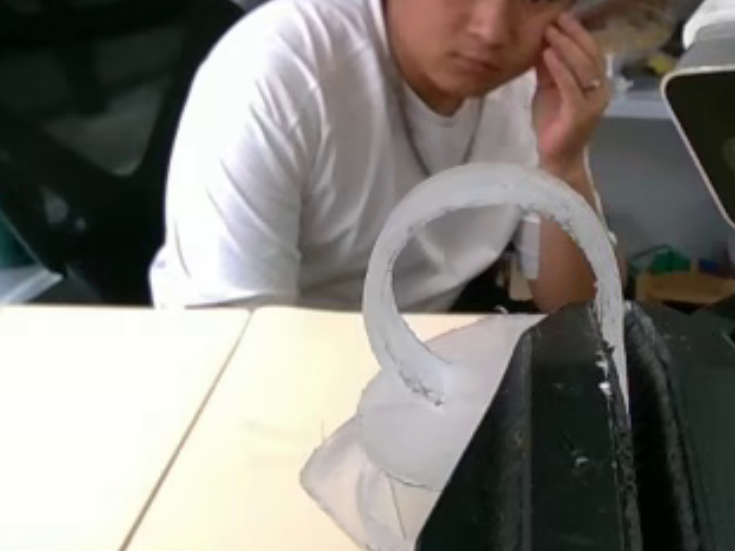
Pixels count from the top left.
farther target (the person @ (405,117), the spot at pixel (686,400))	The person @ (405,117).
the spot at pixel (440,27) vs the spot at pixel (10,183) nearer	The spot at pixel (440,27).
line length the person @ (405,117) to the spot at pixel (10,183)	519 mm.
more distant of the spot at pixel (74,519) / the spot at pixel (691,126)	The spot at pixel (74,519).
